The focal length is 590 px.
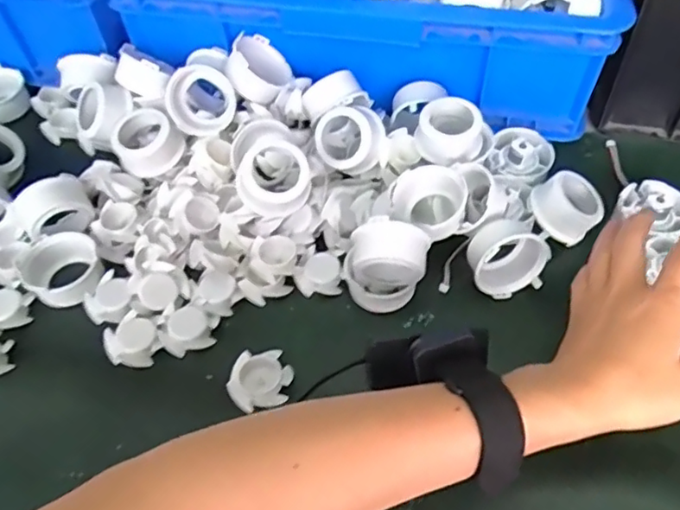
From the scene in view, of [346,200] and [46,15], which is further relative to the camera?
[46,15]

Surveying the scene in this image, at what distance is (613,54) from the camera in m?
0.448

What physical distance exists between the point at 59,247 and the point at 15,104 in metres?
0.197

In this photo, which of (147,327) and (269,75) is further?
(269,75)

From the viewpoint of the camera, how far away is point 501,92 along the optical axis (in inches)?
19.17

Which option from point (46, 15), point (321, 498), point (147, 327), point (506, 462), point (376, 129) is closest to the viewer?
point (321, 498)

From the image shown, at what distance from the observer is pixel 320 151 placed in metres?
0.470

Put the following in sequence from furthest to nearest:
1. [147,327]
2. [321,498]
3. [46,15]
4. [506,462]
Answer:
[46,15], [147,327], [506,462], [321,498]

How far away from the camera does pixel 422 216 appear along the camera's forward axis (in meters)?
0.457

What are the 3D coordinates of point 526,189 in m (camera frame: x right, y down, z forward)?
(0.150, -0.052, 0.464)

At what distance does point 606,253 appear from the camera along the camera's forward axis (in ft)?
1.187

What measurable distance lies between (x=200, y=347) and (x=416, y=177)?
0.199 m

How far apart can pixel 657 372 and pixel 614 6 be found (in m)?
0.293

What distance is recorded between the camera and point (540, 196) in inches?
17.48

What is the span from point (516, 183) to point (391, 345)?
21.8cm

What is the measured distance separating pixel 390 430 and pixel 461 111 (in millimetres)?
291

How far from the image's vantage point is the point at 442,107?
463 millimetres

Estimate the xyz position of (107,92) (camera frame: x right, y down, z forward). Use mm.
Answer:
(-189, -133, 490)

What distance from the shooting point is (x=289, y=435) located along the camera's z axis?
0.821ft

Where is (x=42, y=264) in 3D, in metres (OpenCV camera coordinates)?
(-0.223, 0.007, 0.455)

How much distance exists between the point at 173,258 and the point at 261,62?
0.181m

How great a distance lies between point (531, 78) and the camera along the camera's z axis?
0.477 meters

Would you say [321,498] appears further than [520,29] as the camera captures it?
No
